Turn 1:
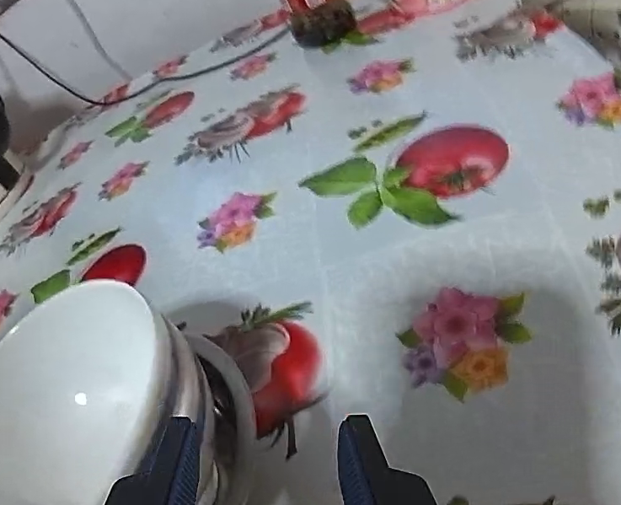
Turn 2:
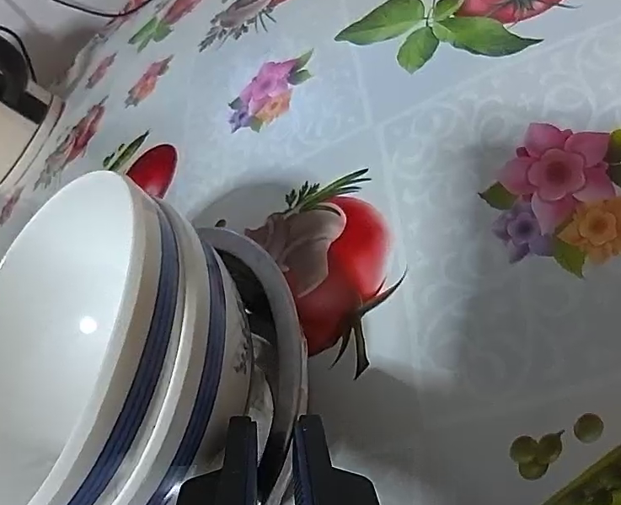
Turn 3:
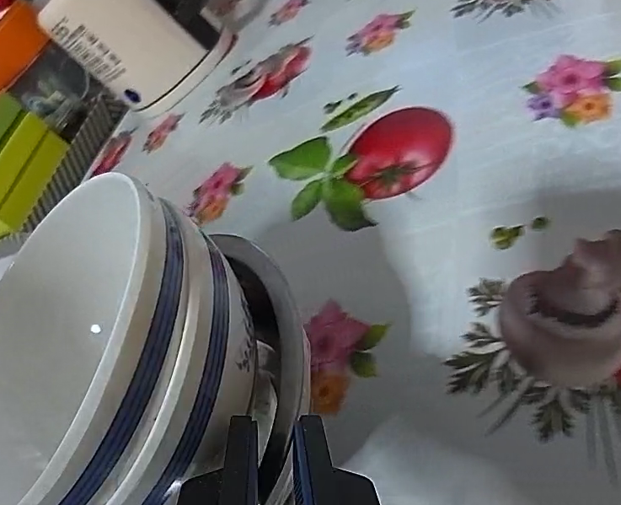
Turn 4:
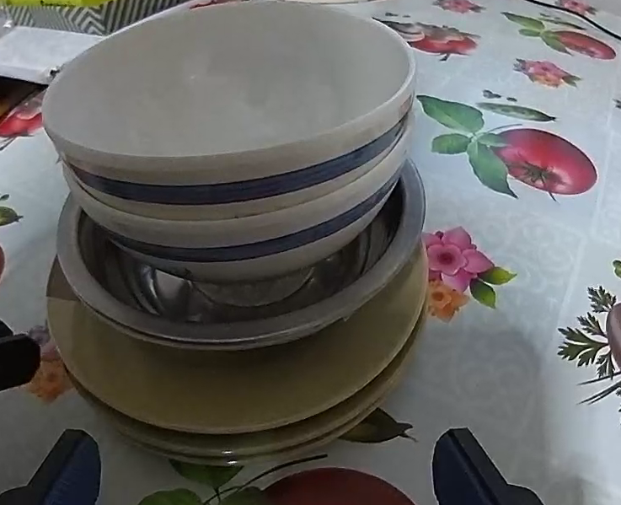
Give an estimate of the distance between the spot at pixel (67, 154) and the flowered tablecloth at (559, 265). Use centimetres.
21.4
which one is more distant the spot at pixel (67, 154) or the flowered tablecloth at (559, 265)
flowered tablecloth at (559, 265)
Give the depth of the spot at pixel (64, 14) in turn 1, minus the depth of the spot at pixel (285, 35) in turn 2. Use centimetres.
33.3
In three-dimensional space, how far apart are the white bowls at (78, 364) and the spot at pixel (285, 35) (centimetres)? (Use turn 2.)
22.8
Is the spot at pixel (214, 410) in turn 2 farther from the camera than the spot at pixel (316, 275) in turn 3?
No.
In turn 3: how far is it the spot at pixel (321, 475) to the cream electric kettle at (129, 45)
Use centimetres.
49.5
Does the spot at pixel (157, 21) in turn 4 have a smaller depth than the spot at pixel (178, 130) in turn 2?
Yes.
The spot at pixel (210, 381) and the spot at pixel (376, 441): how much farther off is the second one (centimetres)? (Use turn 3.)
8.0
